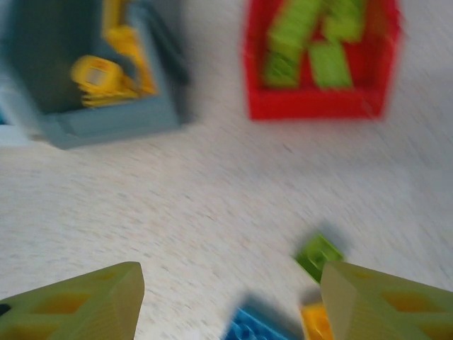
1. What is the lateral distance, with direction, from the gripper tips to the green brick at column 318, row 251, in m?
Looks like 0.074 m right.
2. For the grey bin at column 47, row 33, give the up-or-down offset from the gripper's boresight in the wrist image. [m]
0.076 m up.
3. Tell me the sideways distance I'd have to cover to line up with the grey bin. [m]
0.201 m left.
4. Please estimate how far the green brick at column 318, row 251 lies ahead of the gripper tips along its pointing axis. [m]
The green brick at column 318, row 251 is 0.110 m ahead.
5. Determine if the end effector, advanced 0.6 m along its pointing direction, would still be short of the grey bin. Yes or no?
No.
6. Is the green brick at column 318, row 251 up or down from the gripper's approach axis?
It's down.
